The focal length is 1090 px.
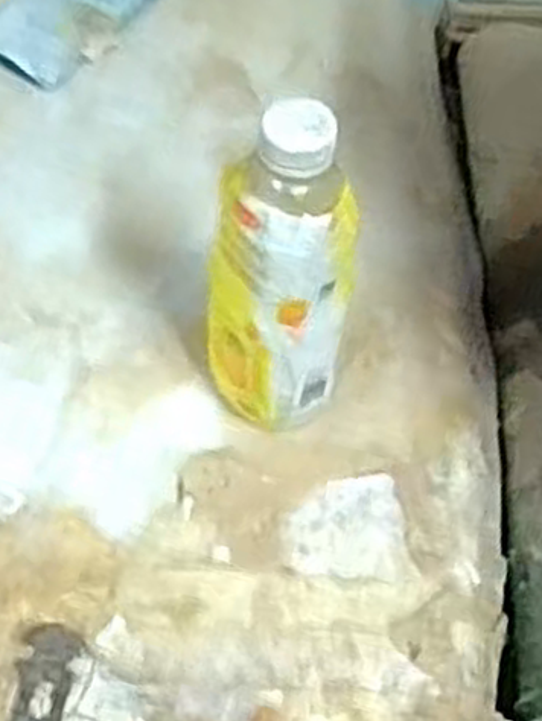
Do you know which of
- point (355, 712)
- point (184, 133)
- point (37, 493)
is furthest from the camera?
point (184, 133)

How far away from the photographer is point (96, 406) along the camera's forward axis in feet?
2.429

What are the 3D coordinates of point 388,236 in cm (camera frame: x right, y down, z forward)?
(8.6, -8.9, 83.1)

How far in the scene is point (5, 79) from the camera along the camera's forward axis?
3.149 ft

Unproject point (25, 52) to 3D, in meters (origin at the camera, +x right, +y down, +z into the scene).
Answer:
(-0.214, -0.265, 0.976)

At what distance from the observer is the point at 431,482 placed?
73.1cm

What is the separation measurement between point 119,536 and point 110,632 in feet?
0.214

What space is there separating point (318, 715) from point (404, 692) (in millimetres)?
53

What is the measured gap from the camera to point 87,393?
0.747 metres

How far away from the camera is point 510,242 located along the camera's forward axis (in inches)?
35.28

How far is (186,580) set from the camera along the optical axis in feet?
2.158

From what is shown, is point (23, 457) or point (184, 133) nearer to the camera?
point (23, 457)

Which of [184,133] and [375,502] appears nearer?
[375,502]

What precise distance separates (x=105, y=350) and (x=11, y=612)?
211mm

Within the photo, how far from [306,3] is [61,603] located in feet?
1.971

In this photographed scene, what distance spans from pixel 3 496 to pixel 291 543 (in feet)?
0.615

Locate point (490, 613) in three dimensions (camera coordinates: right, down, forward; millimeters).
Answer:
(143, 165, 708)

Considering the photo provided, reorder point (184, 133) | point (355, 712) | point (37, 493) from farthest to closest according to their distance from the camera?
point (184, 133)
point (37, 493)
point (355, 712)

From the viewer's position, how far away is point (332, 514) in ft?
2.287

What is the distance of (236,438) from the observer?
2.394 feet

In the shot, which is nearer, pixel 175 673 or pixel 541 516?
pixel 175 673

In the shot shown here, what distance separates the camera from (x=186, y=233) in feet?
2.793

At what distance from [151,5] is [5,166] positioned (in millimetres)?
224
